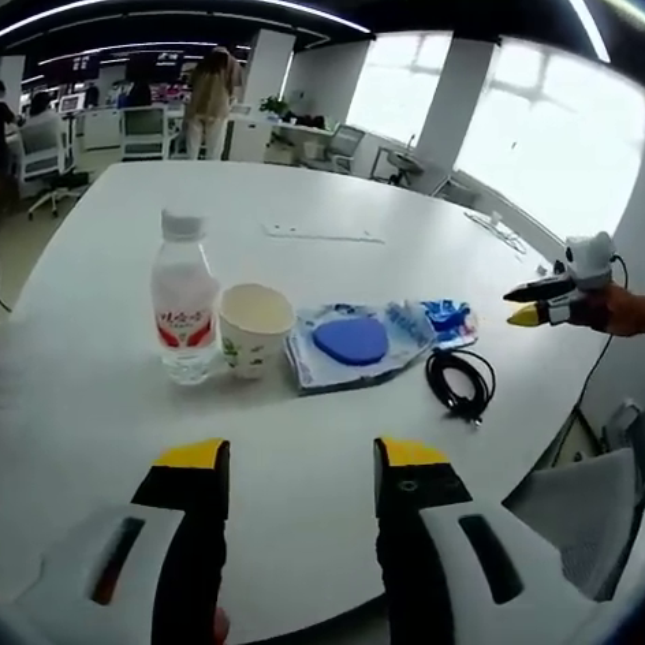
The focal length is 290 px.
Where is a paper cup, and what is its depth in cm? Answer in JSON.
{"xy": [254, 331], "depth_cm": 24.4}
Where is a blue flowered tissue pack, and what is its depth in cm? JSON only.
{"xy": [444, 317], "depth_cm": 42.8}
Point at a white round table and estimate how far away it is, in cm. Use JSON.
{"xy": [103, 399], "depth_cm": 22.9}
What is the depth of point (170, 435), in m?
0.228
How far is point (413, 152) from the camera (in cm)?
277.6
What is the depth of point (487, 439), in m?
0.295
